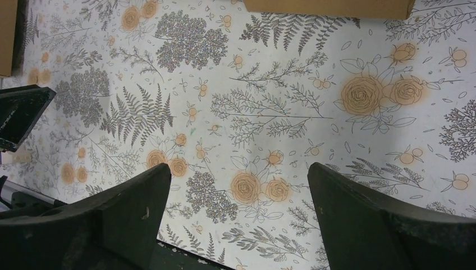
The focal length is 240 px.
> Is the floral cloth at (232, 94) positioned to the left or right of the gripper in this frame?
left
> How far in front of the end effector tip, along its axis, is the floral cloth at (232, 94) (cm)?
16.6
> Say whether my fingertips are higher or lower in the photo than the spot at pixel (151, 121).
lower
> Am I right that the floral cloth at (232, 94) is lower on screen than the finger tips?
no
